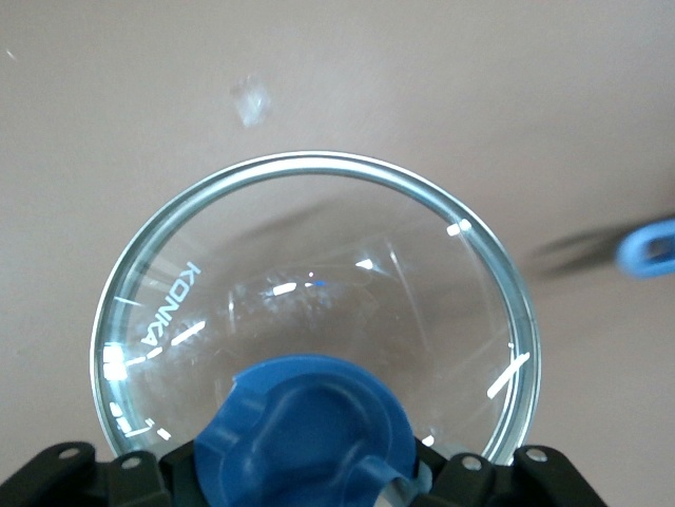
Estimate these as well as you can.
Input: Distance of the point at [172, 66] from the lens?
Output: About 27.4 centimeters.
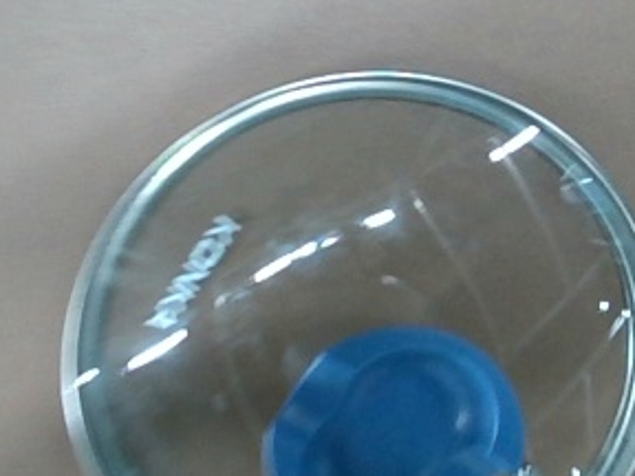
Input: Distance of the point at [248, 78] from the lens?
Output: About 22.9 centimeters.
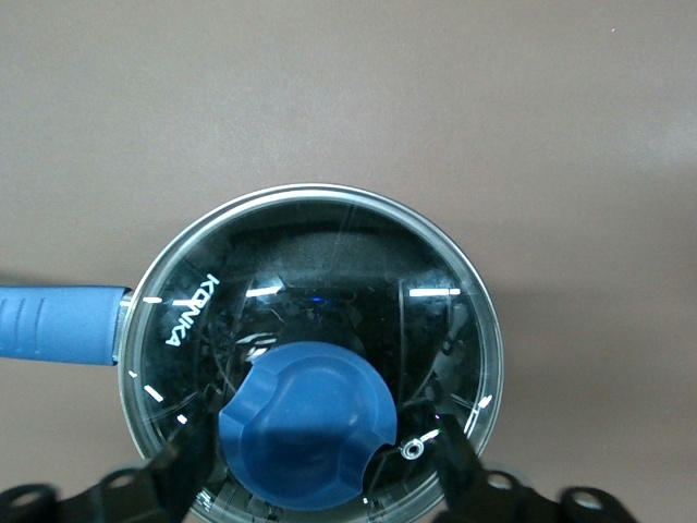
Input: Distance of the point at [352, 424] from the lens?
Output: About 13.9 centimeters.
